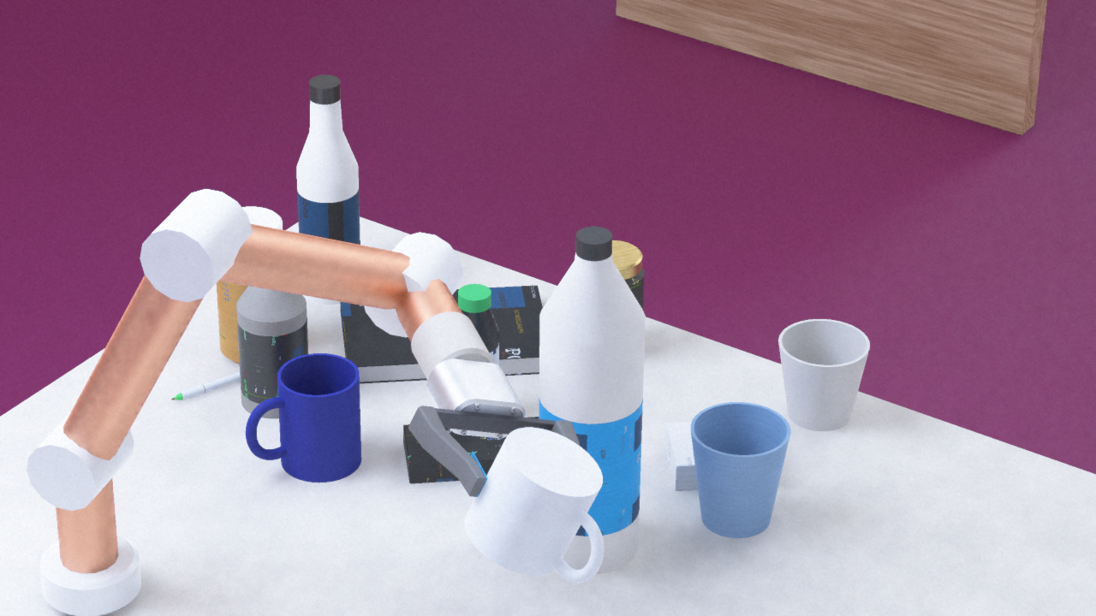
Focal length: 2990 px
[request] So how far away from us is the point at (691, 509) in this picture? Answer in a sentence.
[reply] It's 2.66 m away.
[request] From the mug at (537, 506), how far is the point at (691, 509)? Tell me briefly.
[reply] 0.41 m or so.
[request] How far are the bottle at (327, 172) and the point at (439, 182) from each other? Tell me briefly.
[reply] About 1.59 m apart.
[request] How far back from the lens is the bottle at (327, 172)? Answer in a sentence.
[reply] The bottle at (327, 172) sits about 2.89 m away.
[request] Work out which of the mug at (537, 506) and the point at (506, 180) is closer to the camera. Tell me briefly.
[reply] The mug at (537, 506), by the look of it.
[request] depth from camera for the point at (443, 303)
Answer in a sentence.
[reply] Its depth is about 2.47 m.
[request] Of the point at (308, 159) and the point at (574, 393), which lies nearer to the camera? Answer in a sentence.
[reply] The closer one is the point at (574, 393).
